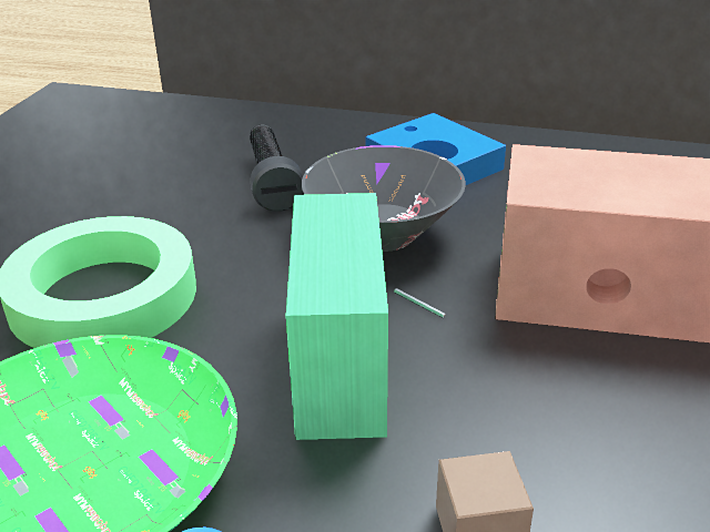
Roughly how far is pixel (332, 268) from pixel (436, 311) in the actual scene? 113mm.
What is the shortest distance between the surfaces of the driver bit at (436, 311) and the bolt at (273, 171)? 121mm.
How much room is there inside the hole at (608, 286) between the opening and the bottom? 17mm.
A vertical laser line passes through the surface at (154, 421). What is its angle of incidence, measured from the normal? 0 deg.
